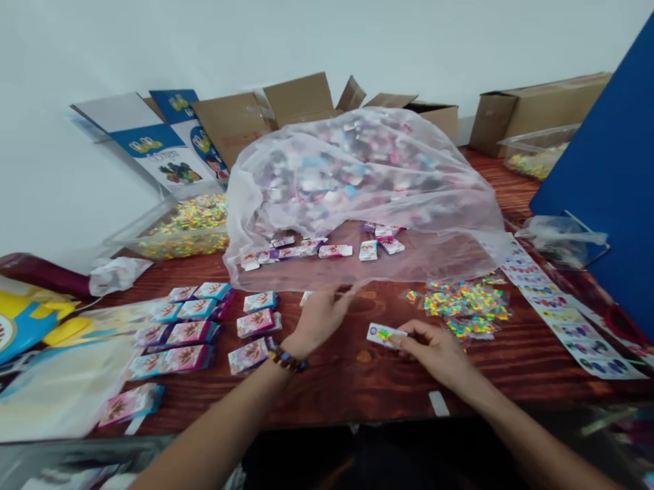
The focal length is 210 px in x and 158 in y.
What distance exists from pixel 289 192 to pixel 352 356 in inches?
23.16

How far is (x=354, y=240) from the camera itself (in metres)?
0.573

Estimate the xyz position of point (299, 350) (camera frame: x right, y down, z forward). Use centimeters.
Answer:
(-3.3, 17.3, 27.1)

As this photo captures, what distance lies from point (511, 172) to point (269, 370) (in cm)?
98.6

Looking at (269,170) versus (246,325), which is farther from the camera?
(269,170)

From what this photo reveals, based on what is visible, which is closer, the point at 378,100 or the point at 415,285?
the point at 415,285

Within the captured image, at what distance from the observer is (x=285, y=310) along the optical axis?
1.500 feet

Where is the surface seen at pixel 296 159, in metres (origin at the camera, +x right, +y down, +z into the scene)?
(-0.090, -0.345, 0.663)

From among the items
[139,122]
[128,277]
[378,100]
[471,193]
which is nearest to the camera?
[471,193]

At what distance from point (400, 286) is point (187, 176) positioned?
0.968 meters

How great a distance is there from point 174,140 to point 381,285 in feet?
3.049

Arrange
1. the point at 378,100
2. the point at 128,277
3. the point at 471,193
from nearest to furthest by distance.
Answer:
1. the point at 471,193
2. the point at 128,277
3. the point at 378,100

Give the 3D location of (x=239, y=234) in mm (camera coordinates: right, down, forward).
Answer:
(-201, -33, 524)

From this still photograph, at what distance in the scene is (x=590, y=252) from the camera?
33.6cm

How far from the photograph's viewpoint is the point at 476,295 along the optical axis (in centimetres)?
36.5

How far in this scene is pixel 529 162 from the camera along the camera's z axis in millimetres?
650

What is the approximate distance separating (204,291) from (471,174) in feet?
2.557

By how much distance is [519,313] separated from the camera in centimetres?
33.4

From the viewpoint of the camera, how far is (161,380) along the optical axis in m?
0.399

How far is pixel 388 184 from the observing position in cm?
63.9

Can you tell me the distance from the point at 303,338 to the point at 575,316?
436mm

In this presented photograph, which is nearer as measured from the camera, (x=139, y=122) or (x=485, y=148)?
(x=139, y=122)

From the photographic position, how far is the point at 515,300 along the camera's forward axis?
351 mm
